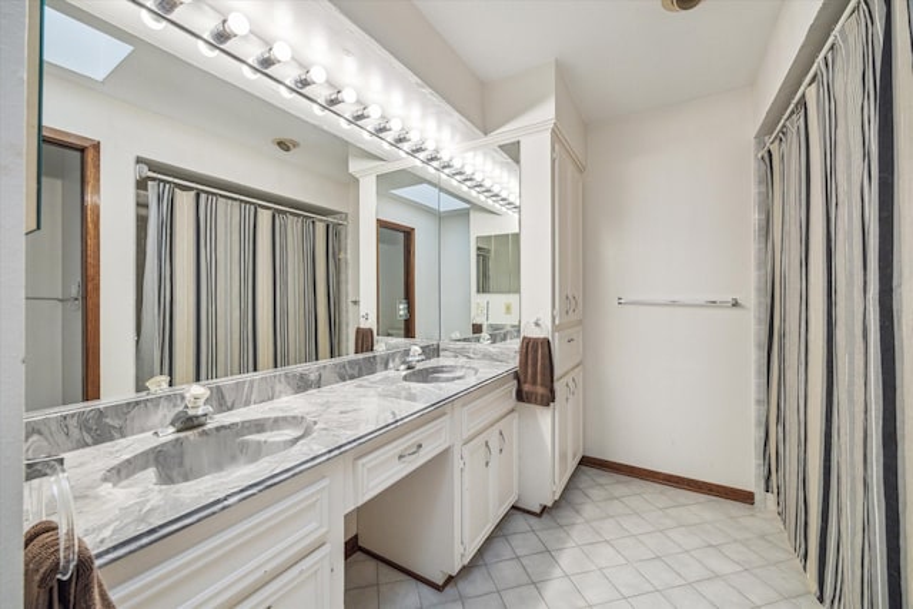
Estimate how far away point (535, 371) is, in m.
2.016
